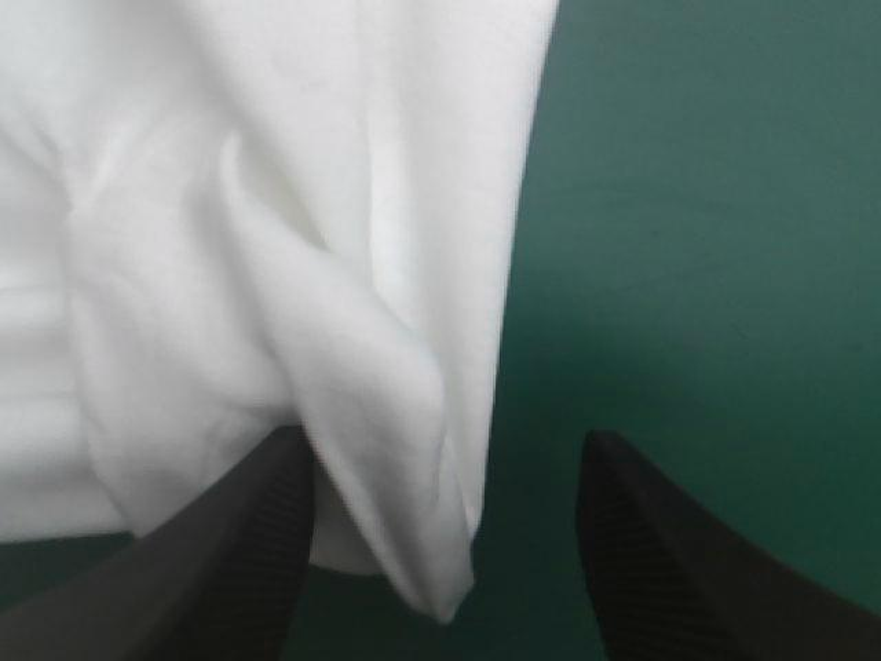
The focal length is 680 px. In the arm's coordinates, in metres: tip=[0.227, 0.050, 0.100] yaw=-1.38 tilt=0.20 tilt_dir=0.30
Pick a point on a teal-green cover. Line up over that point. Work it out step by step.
Teal-green cover: pixel (688, 207)
Going straight down, the gripper lands at: (446, 477)
Gap right in the picture ≈ 0.048 m
Gap up in the picture ≈ 0.049 m
Picture right, in the arm's axes = (cos(yaw), sin(yaw)) = (cos(-1.38), sin(-1.38)) = (0.190, -0.982)
Picture up, in the arm's axes = (-sin(yaw), cos(yaw)) = (0.982, 0.190)
Move = gap right · picture right + gap up · picture up = 0.048 · (0.190, -0.982) + 0.049 · (0.982, 0.190) = (0.057, -0.038) m
New position = tip + move = (0.227, 0.050) + (0.057, -0.038) = (0.284, 0.012) m
Length of the move = √(0.057² + (-0.038)²) = 0.069 m
Lined up to begin with (within 0.02 m)? 0.069 ≥ 0.02, so no
